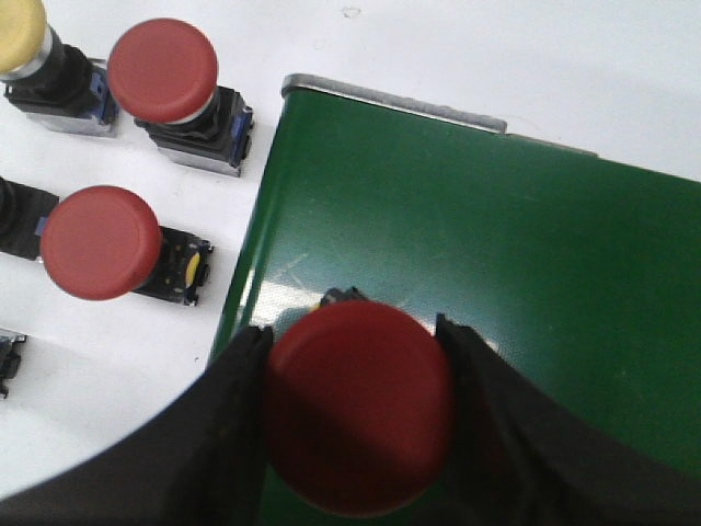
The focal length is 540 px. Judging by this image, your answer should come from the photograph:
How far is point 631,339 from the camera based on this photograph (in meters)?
0.17

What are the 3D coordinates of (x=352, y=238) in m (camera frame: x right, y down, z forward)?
(0.000, 0.000, 0.182)

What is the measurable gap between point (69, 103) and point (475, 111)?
183mm

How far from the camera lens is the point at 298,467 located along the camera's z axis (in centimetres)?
10.0

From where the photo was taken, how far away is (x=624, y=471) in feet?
0.22

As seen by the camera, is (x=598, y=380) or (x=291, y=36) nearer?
(x=598, y=380)

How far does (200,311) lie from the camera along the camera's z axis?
0.25 m

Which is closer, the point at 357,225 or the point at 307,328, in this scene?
the point at 307,328

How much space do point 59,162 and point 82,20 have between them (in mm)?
74

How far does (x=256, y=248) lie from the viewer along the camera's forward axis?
0.599 feet

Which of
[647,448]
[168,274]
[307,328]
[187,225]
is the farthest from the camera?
[187,225]

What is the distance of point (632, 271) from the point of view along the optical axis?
17.9 cm

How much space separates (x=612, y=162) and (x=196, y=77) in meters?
0.14

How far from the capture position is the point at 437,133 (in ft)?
0.61

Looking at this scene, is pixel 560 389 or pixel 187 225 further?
pixel 187 225

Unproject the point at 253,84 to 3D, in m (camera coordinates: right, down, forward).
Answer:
(-0.048, -0.076, 0.265)

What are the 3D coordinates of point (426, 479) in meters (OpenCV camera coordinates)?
(0.014, 0.045, 0.101)

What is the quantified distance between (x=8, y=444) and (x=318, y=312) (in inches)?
8.10

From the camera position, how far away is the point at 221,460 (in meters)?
0.08

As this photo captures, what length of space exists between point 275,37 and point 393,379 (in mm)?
215

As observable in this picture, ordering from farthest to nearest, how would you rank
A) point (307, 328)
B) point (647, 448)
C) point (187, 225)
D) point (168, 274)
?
point (187, 225), point (168, 274), point (647, 448), point (307, 328)

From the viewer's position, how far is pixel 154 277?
0.684 feet

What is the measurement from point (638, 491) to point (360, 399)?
5.0cm
